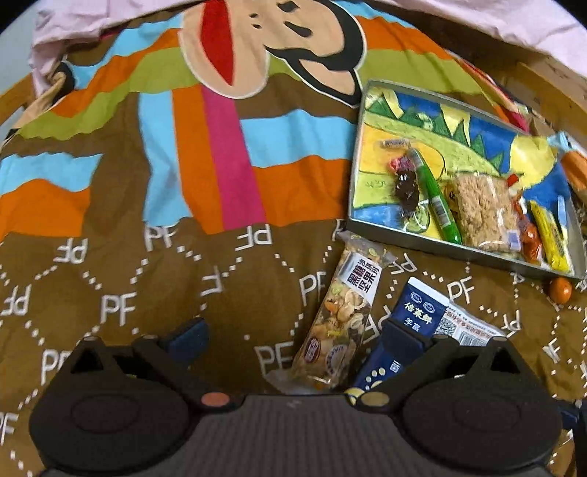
the blue pack seen at [416, 312] or the surface at [134, 86] nearer to camera
The blue pack seen at [416, 312]
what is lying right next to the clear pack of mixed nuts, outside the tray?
a blue and white packet
Tell me which of the surface at [247, 337] and the surface at [379, 418] is more distant from the lens.
The surface at [247, 337]
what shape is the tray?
rectangular
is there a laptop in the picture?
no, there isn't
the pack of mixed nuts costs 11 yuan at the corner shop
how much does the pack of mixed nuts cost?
the pack of mixed nuts costs 11 yuan.
